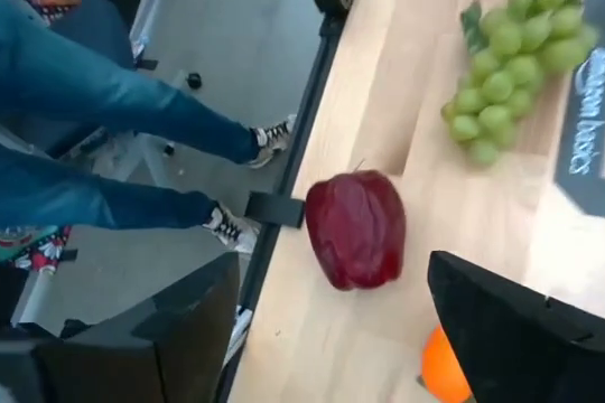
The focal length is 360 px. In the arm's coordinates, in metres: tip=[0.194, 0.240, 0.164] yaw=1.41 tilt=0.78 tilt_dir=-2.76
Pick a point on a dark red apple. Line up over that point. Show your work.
Dark red apple: at (356, 228)
Going straight down, the gripper lands at: (424, 292)
Offset right in the image ≈ -0.030 m
Offset up in the image ≈ 0.038 m
Image right, in the arm's axes = (cos(yaw), sin(yaw)) = (cos(1.41), sin(1.41)) = (0.160, 0.987)
Image up, in the arm's axes = (-sin(yaw), cos(yaw)) = (-0.987, 0.160)
Move = offset right × image right + offset up × image up = -0.030 × (0.160, 0.987) + 0.038 × (-0.987, 0.160) = (-0.042, -0.024) m
Target = tip + move = (0.194, 0.240) + (-0.042, -0.024) = (0.152, 0.216) m
Distance to move = √((-0.042)² + (-0.024)²) = 0.048 m
Already lined up (within 0.02 m)? 0.048 ≥ 0.02, so no
